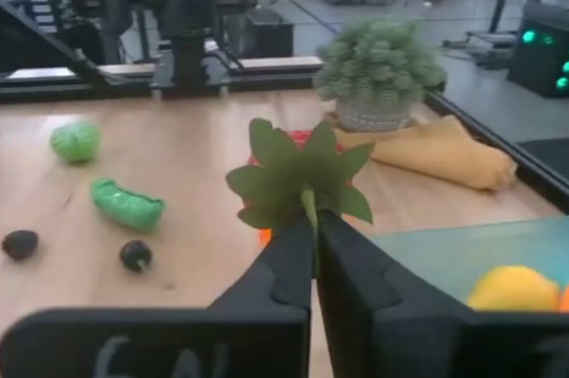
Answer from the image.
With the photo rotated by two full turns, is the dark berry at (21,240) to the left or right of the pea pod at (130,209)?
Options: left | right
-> left
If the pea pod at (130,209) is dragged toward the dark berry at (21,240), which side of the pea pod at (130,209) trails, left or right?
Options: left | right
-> right
